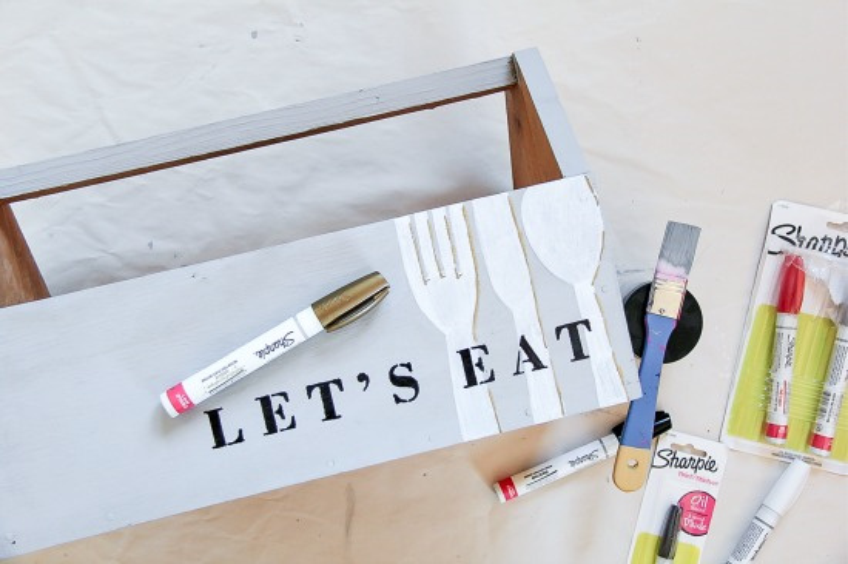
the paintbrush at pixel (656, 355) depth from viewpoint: 32.6 inches
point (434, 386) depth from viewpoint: 26.2 inches
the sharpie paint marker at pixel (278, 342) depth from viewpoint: 25.7 inches
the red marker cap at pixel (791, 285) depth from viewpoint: 34.3 inches
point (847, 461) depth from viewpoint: 34.8 inches
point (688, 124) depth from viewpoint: 35.4 inches
